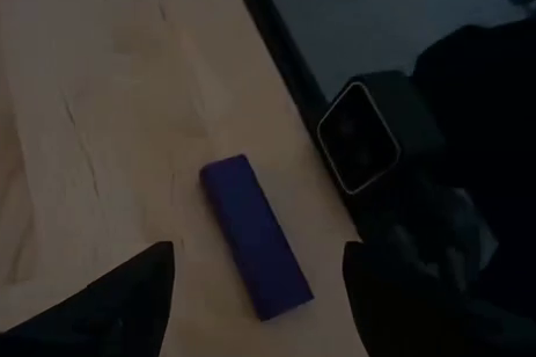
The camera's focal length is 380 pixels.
Would you mind estimating how wide the dark purple block seen at [268, 267] is (inches)?
1.0 inches

Depth reading at the dark purple block seen at [268, 267] (inches)?
6.5 inches

